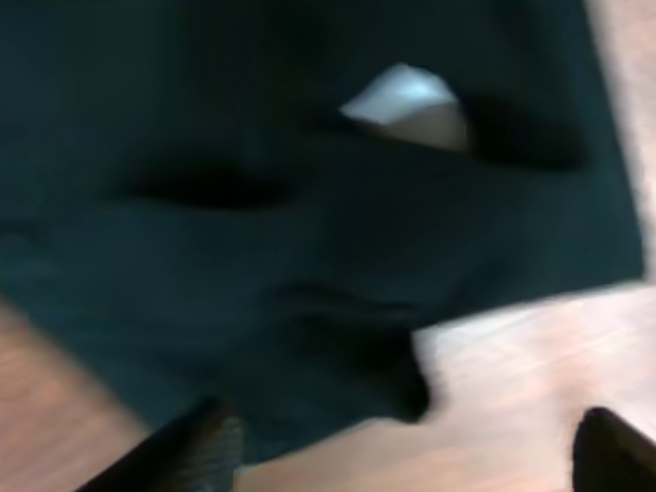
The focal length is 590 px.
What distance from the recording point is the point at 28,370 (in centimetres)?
30.5

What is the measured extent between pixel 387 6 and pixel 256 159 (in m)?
0.07

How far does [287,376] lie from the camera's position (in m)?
0.26

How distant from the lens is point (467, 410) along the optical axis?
11.45 inches

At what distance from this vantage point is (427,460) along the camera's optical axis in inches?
12.39

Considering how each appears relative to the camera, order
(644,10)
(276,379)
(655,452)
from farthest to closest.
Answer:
(276,379), (644,10), (655,452)

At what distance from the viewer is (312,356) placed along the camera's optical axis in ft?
0.83

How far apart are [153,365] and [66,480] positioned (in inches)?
5.26

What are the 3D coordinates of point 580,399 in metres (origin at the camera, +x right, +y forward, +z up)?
(0.124, 0.280, -0.076)

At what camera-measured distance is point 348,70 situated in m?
0.20

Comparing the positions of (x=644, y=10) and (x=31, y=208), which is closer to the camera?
(x=644, y=10)

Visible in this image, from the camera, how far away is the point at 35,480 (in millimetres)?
356

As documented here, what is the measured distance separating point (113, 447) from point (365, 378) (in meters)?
0.16

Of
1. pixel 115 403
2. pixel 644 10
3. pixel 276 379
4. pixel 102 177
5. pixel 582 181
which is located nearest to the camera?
pixel 644 10

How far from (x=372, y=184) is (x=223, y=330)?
88mm

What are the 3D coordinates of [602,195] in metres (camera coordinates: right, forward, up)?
(0.102, 0.209, 0.019)

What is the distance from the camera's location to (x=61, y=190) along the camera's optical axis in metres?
0.23

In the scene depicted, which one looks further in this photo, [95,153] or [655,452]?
[95,153]

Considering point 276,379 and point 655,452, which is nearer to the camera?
point 655,452

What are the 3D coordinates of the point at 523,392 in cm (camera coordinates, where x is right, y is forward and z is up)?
(9.5, 28.0, -7.1)

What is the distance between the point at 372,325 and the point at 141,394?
0.373 ft

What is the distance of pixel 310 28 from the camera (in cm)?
19.1

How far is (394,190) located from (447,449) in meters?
0.16
